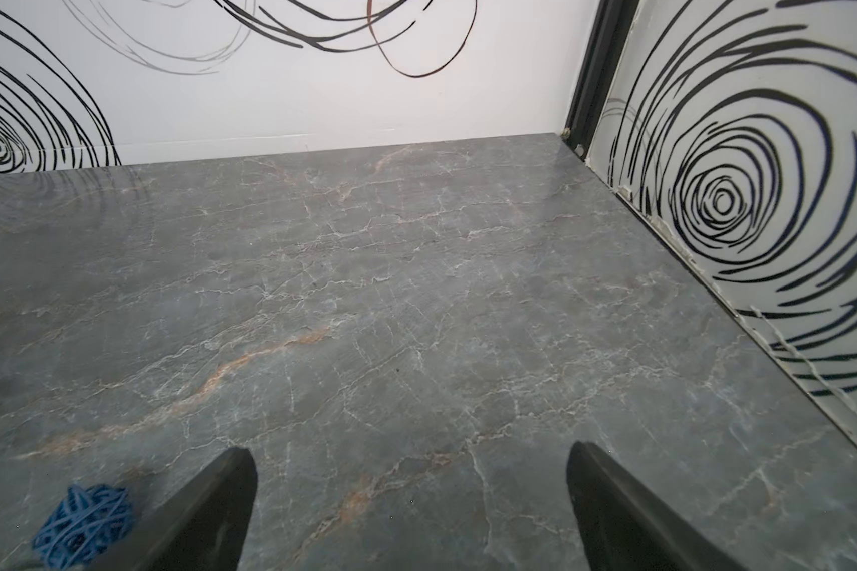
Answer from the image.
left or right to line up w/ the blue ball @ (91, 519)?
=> Left.
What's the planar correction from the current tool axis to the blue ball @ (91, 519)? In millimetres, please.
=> 134 mm to the left, 62 mm down.
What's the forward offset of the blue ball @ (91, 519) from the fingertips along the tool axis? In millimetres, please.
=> 18 mm.
